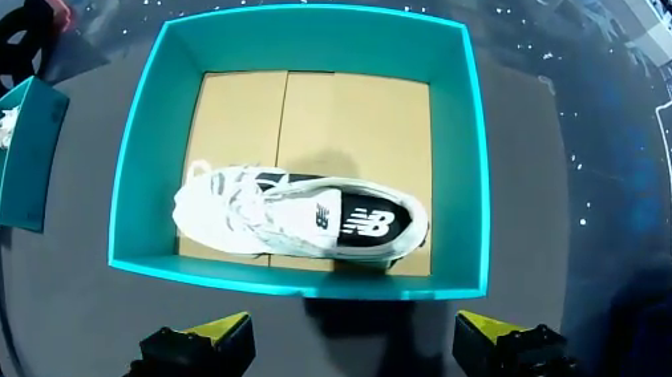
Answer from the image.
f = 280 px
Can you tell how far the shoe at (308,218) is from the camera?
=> 26.2 centimetres.
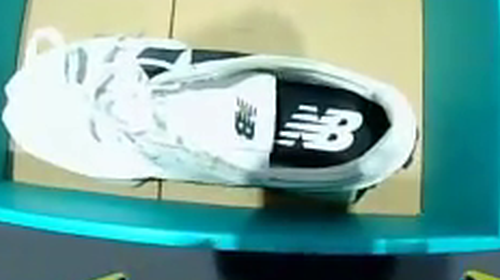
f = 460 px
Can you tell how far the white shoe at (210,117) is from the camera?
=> 26.4 centimetres.
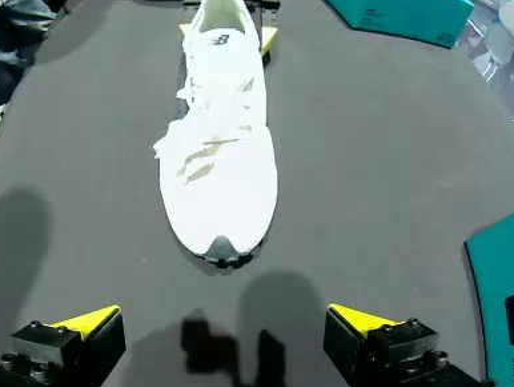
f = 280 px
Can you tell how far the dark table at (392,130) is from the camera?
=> 30.6 centimetres.
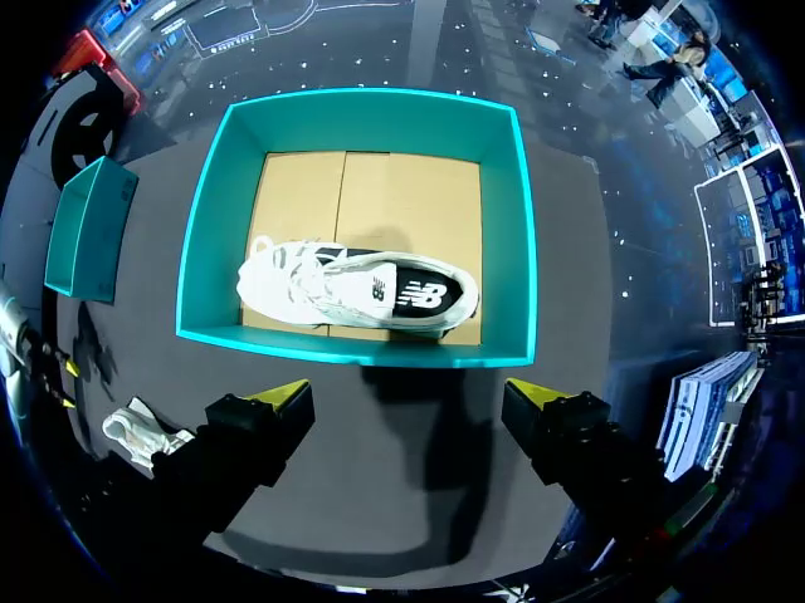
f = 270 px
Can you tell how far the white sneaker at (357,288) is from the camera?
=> 26.3 centimetres.
